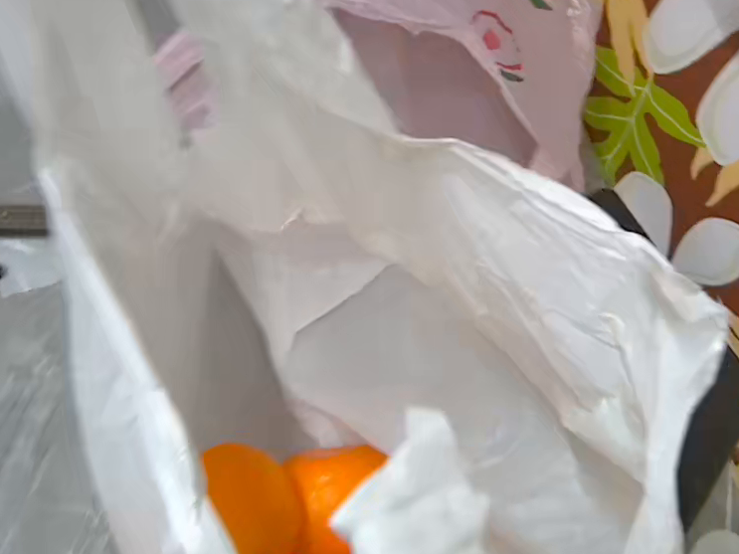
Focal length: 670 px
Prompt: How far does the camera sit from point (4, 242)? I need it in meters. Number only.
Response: 0.434

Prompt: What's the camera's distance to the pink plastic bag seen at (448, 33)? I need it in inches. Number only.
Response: 19.3

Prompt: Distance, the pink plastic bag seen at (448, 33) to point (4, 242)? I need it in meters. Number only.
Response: 0.323

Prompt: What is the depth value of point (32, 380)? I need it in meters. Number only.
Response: 0.411

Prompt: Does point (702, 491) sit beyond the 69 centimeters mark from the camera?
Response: No

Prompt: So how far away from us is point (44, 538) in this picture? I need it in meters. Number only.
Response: 0.384

